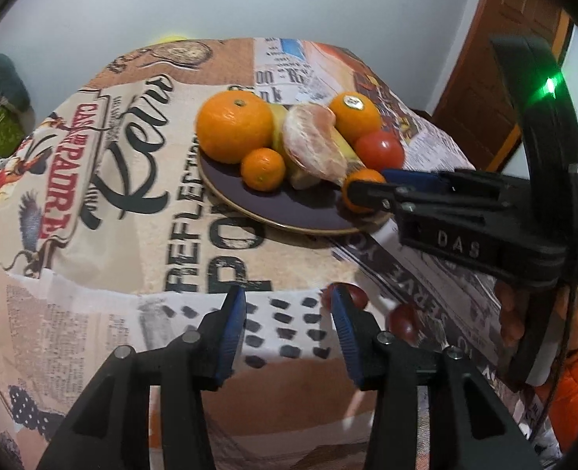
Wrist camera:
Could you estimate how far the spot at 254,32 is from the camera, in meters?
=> 0.909m.
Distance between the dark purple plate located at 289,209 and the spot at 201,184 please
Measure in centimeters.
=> 7.7cm.
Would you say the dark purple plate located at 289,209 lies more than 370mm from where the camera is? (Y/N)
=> N.
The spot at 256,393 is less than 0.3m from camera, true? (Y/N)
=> Y.
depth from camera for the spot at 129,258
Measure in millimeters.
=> 145mm.
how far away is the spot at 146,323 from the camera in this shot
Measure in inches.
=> 4.8in.
